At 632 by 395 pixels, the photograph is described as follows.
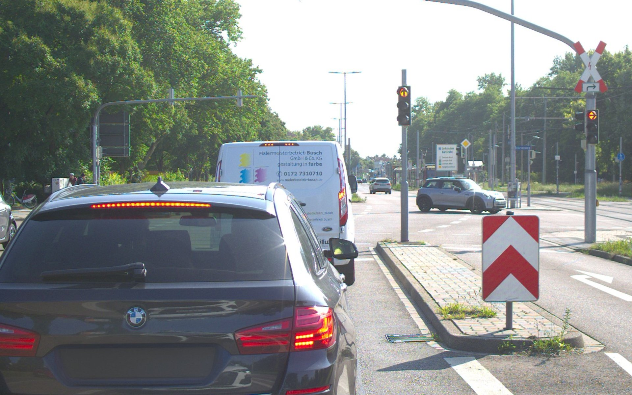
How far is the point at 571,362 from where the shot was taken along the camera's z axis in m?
9.36

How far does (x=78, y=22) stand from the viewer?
57.8 meters

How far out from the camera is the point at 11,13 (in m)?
59.1

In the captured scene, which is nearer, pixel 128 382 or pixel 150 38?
pixel 128 382

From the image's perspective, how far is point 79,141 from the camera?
202 feet

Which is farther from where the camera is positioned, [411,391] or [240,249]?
[411,391]

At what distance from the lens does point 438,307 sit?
12.0m

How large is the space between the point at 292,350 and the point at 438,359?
4.85 meters

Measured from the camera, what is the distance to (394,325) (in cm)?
1136

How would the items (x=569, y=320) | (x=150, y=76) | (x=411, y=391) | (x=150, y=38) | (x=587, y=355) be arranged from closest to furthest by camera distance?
(x=411, y=391) < (x=587, y=355) < (x=569, y=320) < (x=150, y=76) < (x=150, y=38)

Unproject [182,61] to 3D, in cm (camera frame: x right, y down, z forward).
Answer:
(-779, -776, 6673)

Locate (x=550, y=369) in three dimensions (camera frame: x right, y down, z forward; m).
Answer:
(2.02, 1.49, 9.62)

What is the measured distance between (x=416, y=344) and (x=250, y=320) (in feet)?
19.0

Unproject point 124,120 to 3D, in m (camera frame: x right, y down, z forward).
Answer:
(-10.81, -4.13, 64.40)

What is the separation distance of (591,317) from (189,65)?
56270mm

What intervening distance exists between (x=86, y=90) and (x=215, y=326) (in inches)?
2058

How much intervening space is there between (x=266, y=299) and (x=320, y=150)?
10163 millimetres

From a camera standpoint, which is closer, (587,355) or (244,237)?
(244,237)

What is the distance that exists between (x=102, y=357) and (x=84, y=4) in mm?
56181

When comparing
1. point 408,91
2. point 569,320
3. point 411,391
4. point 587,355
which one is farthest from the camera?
point 408,91

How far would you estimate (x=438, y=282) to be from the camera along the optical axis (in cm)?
1467

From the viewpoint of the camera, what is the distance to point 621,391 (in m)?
8.04

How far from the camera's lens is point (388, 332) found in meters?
10.8
